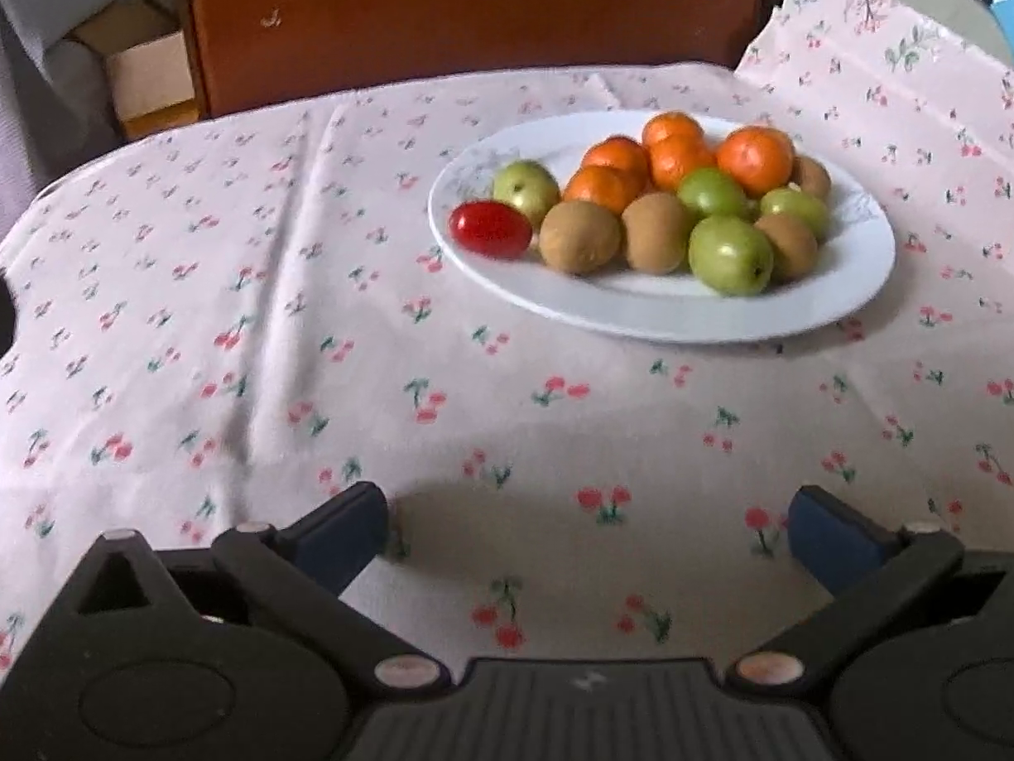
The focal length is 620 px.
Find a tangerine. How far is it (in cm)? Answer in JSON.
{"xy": [671, 122], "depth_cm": 29.0}
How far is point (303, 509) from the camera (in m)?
0.147
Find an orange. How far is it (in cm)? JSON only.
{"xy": [754, 156], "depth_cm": 24.5}
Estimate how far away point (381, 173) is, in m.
0.301
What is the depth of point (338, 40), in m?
0.370
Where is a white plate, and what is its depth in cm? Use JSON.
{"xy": [617, 302], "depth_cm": 20.6}
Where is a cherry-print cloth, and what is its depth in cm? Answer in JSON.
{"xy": [248, 329], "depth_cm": 20.6}
